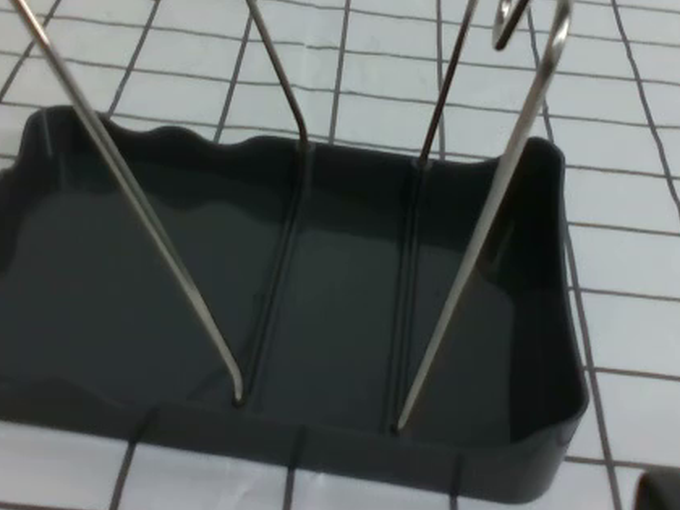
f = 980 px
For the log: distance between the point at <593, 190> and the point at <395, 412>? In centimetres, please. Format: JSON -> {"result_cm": 15.9}
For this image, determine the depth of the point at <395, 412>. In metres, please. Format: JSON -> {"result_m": 0.321}
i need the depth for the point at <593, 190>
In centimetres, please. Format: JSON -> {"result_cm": 42.6}
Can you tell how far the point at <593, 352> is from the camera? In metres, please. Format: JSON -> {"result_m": 0.355}
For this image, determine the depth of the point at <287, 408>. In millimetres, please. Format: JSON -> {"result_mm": 317}
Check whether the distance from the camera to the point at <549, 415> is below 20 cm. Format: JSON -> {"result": false}
